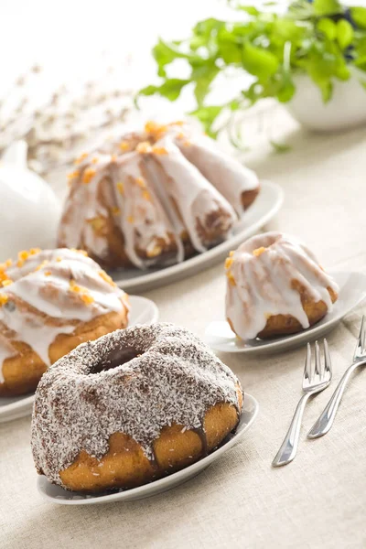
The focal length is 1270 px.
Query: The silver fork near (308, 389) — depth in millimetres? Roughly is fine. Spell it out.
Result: Nine hundred thirteen millimetres.
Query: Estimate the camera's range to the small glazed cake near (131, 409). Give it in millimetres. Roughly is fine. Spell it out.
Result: Eight hundred twenty-six millimetres.
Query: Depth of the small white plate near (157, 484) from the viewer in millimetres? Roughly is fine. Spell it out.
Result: Eight hundred nineteen millimetres.
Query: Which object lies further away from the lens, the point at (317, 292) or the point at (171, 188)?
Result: The point at (171, 188).
